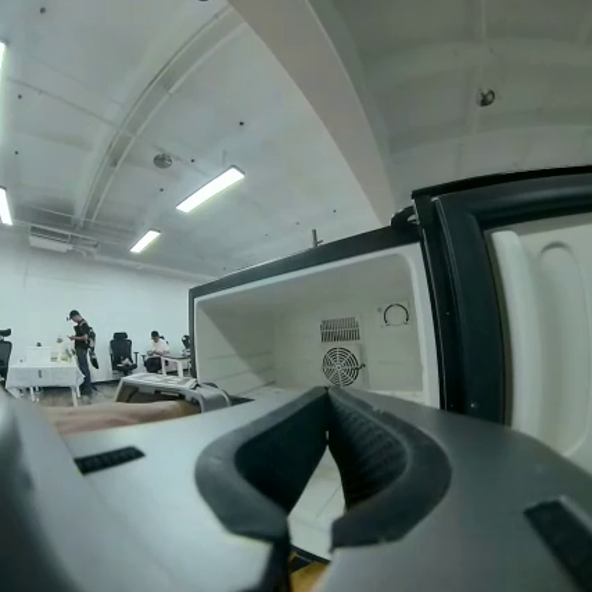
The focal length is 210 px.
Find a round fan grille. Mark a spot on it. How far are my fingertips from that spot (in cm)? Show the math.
Where the fingertips would meet: at (314, 385), depth: about 10.7 cm
Round fan grille: at (338, 368), depth: about 40.0 cm
Ahead = object depth - fingertip depth = 40.0 - 10.7 = 29.3 cm
Right of the fingertips: about 2.9 cm
Down from the fingertips: about 10.9 cm
Total distance = sqrt(ahead^2 + right^2 + down^2) = sqrt(29.3^2 + 2.9^2 + 10.9^2) = 31.4 cm
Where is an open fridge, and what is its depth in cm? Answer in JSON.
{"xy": [300, 338], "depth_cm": 46.5}
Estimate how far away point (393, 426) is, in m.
0.068
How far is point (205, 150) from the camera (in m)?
2.379
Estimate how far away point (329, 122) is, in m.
0.927
